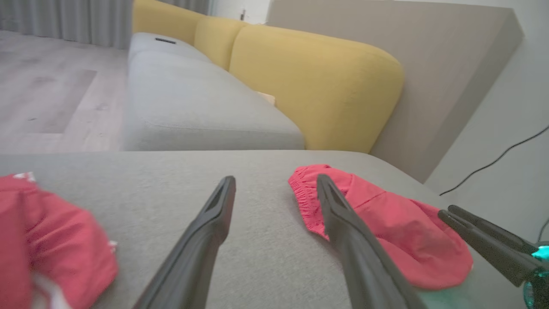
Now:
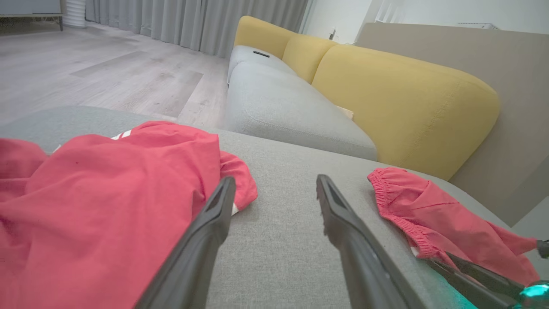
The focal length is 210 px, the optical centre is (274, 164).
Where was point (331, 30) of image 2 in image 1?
[240, 10]
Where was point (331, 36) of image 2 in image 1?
[242, 16]
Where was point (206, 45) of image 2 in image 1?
[98, 36]
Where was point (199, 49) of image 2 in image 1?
[90, 42]
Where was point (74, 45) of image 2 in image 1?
out of view
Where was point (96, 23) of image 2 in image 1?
out of view
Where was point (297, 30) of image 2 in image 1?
[205, 11]
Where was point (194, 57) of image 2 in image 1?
[83, 52]
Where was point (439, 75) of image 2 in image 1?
[347, 50]
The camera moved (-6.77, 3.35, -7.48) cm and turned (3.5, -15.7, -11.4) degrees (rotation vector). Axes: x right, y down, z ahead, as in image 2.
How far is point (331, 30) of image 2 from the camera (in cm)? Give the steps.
Same point in image 1: (240, 10)
Lens distortion: small
Corrected for the turn = (240, 10) rotated by (-3.5, 15.7, 11.4) degrees = (327, 29)
Shift in x = 327 - 331 = -4 px, too small to triangulate
Estimated depth ≈ 219.1 cm
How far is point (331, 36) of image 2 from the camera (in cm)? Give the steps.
Same point in image 1: (242, 16)
Lens distortion: small
Corrected for the turn = (242, 16) rotated by (-3.5, 15.7, 11.4) degrees = (328, 35)
Shift in x = 328 - 331 = -3 px, too small to triangulate
Estimated depth ≈ 216.6 cm
